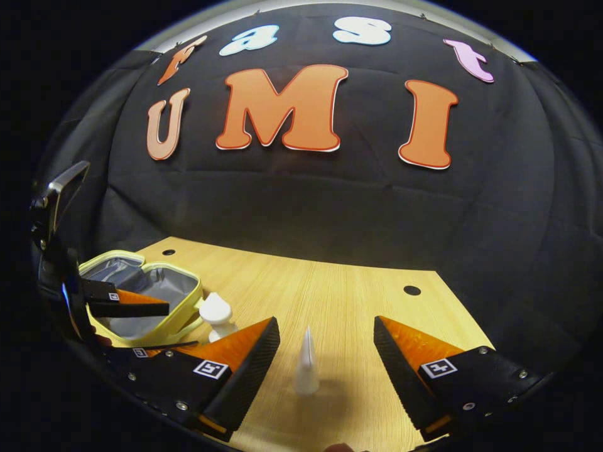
(1) Depth to pixel 178,202, please.
[A] 25.8in
[B] 16.1in
Solution: A
(2) What's the z-distance of pixel 450,117 from the camera?
[A] 4.6in
[B] 14.5in
[C] 8.2in
[D] 25.6in
Solution: B
(3) Is the camera closer to pixel 475,167 than to pixel 455,255?
[A] No
[B] Yes
Solution: B
(4) From this vantage point, how far off is pixel 418,105?
[A] 9.4in
[B] 15.1in
Solution: B
